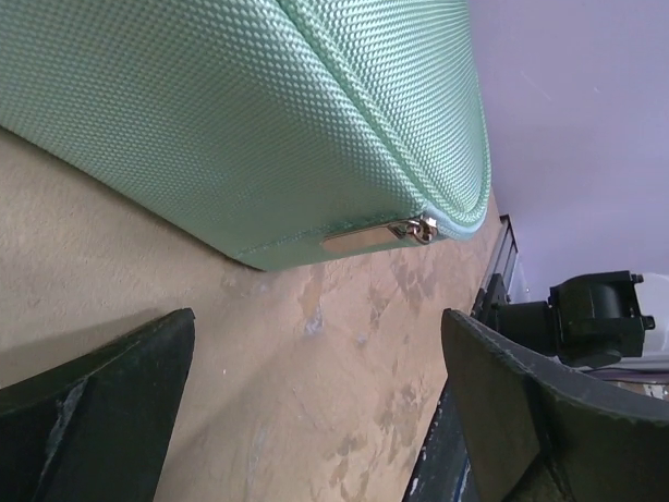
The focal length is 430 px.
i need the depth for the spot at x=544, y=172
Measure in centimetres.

67.6 centimetres

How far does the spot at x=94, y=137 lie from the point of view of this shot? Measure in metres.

0.110 metres

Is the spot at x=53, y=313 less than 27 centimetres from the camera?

Yes

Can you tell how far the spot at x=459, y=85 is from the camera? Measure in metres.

0.144 metres

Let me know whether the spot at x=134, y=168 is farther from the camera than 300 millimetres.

No

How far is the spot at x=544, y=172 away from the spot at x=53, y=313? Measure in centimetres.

71.0 centimetres

